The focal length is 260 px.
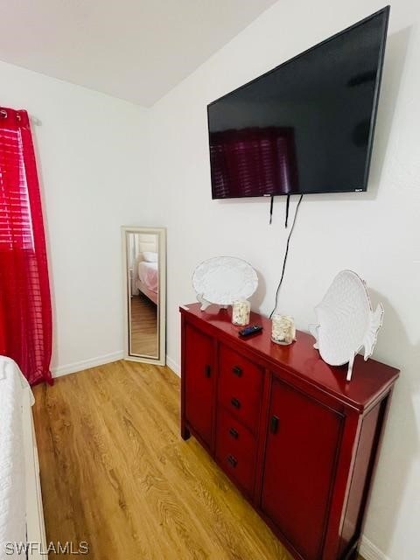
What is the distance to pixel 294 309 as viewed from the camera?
1.40 m

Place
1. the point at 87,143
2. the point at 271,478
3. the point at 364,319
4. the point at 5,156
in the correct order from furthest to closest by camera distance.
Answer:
the point at 87,143
the point at 5,156
the point at 271,478
the point at 364,319

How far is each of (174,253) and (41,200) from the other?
113 cm

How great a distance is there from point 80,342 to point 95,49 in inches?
89.8

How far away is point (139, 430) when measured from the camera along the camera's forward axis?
182 centimetres

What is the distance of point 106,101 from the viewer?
7.50 feet

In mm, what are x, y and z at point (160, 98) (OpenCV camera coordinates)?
(-433, -1589, 2309)

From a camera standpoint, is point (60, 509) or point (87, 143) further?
point (87, 143)

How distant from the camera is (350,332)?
94cm

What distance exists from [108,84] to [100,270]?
155cm

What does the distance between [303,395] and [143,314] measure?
6.35ft

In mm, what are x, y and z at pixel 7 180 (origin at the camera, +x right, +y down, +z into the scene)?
(-1460, -716, 1901)

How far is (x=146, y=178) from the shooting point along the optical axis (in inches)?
103

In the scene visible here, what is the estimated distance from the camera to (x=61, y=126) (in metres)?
2.12

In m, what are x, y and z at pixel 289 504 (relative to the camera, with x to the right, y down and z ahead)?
(0.33, 0.93, 1.09)

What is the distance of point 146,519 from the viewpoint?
50.3 inches

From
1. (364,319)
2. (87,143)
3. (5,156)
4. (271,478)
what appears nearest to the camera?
(364,319)

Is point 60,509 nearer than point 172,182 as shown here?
Yes

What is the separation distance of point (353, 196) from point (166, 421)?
184 centimetres

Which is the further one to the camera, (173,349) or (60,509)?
(173,349)

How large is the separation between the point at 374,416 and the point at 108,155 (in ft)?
8.63

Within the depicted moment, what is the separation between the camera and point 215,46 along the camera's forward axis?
1.63 meters

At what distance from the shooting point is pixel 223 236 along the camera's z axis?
1810 mm
